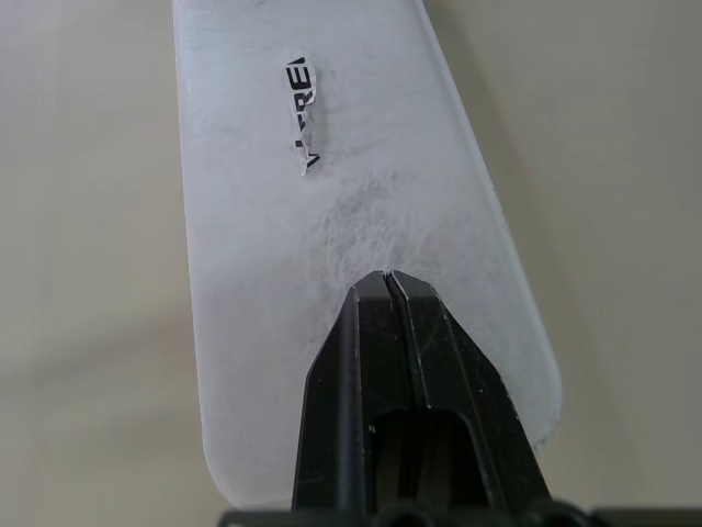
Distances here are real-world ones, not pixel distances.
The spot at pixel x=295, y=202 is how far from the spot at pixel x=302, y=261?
About 17 millimeters, straight-line.
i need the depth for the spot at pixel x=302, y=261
I'd say 111 millimeters.
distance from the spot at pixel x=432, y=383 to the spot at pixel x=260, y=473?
Around 55 millimeters, point to point.
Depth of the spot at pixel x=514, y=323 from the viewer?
100 millimeters from the camera.
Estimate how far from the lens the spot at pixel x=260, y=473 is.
97 millimeters from the camera.
